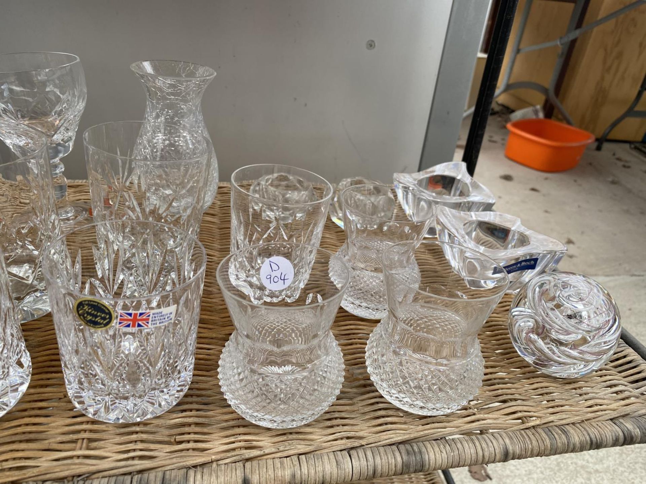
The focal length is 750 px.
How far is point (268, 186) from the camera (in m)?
0.527
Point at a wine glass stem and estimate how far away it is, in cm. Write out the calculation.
Location: (61, 189)
Edges: (56, 159), (65, 217)
Apparent size = √((65 - 56)² + (217 - 159)²) = 59 px
Actual size ≈ 4.3 cm
Distance from the camera = focal length · actual size / apparent size = 750 · 4.3 / 59 = 54.7 cm
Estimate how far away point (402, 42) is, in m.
0.766
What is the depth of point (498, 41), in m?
0.625
